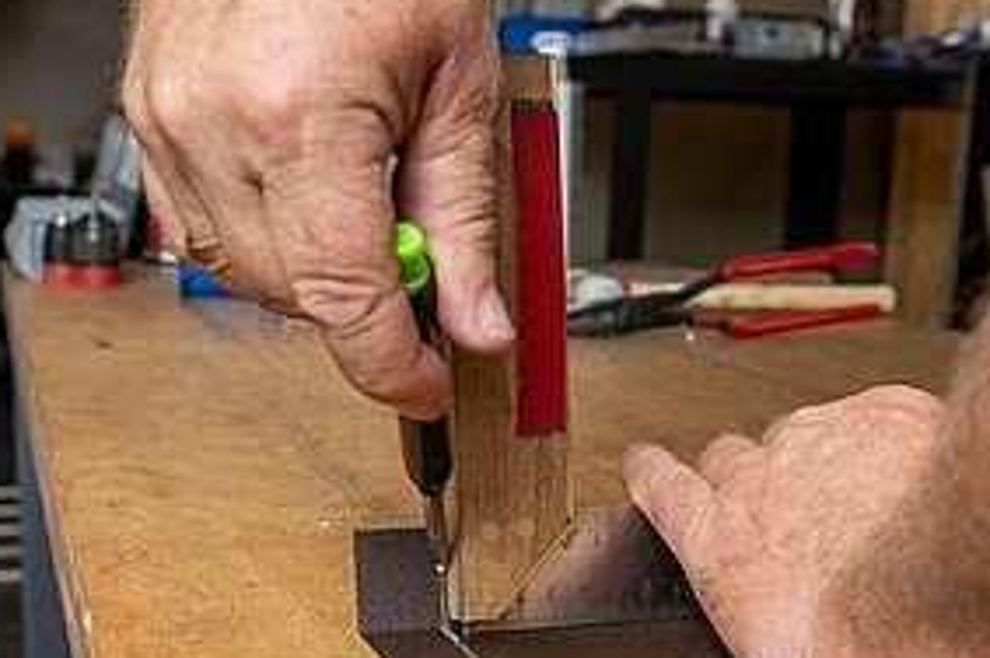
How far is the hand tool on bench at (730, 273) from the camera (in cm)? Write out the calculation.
Edge pixels: (573, 308), (850, 267)
Actual size ≈ 21.5 cm
Apparent size = √((850 - 573)² + (308 - 267)²) = 280 px
Focal length ≈ 1810 px
Distance = focal length × actual size / apparent size = 1810 × 21.5 / 280 = 139.0 cm
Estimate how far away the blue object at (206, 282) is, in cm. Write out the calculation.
Edge pixels: (179, 294), (233, 294)
Actual size ≈ 4.3 cm
Apparent size = 233 - 179 = 54 px
Distance = focal length × actual size / apparent size = 1810 × 4.3 / 54 = 144.1 cm
